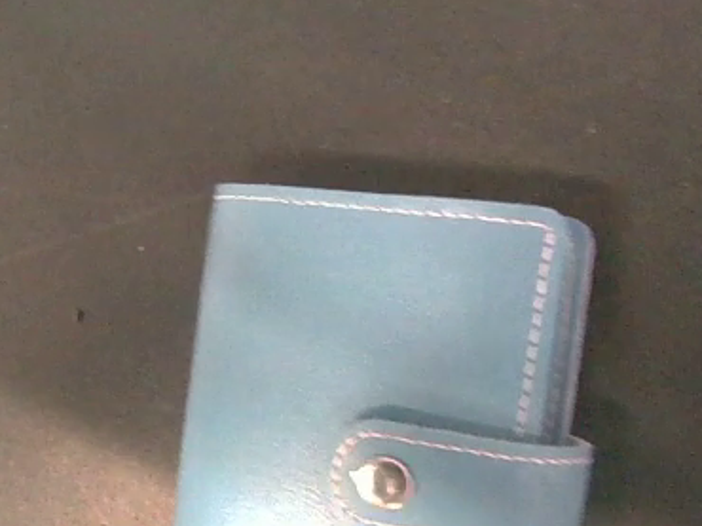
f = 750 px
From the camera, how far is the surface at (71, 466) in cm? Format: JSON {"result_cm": 18.0}
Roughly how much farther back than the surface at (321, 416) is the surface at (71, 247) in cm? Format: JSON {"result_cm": 4.7}
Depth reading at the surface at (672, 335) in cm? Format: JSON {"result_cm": 14.4}
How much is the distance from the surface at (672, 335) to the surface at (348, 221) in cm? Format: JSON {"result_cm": 6.6}
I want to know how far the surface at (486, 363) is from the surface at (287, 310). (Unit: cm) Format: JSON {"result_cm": 4.0}
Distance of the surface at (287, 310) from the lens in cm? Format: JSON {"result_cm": 14.5}
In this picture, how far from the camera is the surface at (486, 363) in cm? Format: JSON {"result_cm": 13.3}
